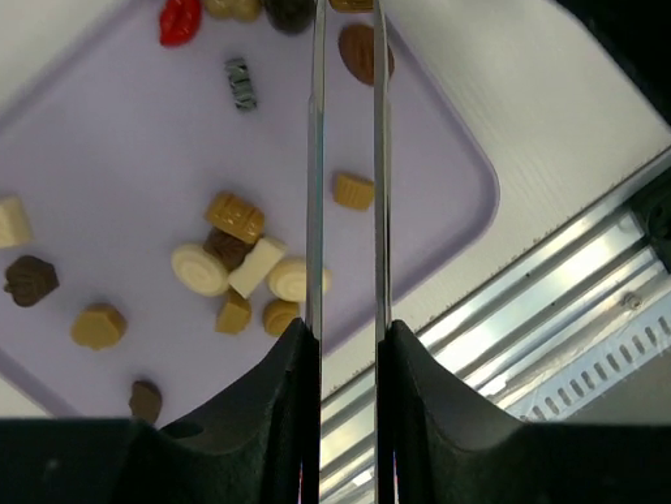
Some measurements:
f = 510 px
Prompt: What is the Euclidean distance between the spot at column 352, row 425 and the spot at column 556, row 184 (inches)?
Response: around 8.4 in

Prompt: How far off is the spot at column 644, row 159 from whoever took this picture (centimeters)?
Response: around 31.8 cm

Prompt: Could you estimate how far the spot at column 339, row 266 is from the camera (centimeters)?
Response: around 31.9 cm

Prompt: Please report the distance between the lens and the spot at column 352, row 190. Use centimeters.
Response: around 29.0 cm

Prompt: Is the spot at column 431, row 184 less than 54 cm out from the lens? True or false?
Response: true

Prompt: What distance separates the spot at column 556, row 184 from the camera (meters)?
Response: around 0.318 m

